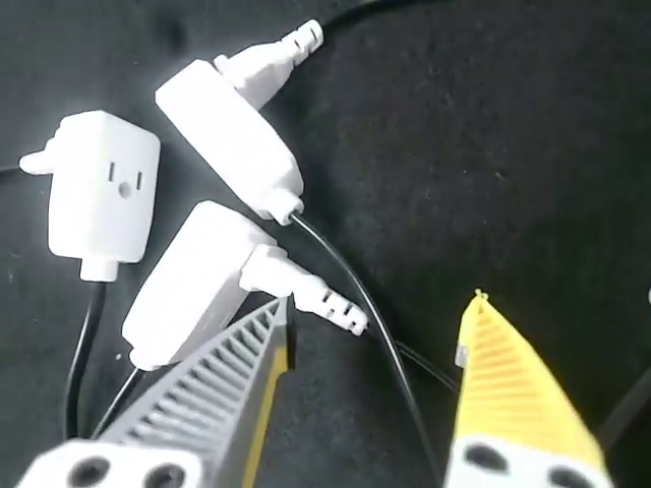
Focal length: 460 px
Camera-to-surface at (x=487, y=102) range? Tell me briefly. Maybe 14.3 cm.
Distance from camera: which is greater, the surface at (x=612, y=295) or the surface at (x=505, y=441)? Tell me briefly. Looks like the surface at (x=612, y=295).
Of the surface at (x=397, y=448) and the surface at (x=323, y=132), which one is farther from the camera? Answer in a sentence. I'd go with the surface at (x=323, y=132).
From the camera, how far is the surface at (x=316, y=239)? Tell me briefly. Depth: 14.0 cm.
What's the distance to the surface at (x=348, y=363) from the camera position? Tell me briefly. Looks like 14.1 cm.
